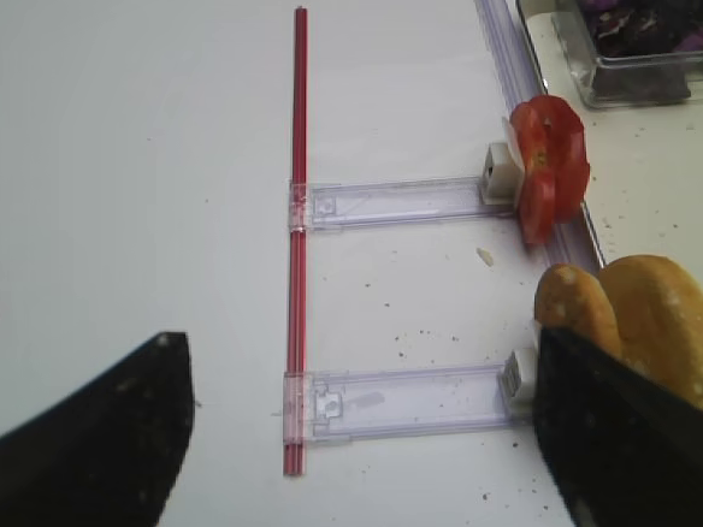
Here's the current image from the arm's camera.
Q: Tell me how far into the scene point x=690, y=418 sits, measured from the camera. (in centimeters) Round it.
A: approximately 8cm
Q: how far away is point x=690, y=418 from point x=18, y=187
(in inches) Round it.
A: approximately 18in
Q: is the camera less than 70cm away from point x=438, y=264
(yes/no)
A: yes
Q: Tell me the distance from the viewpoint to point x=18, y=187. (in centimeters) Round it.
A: approximately 44cm
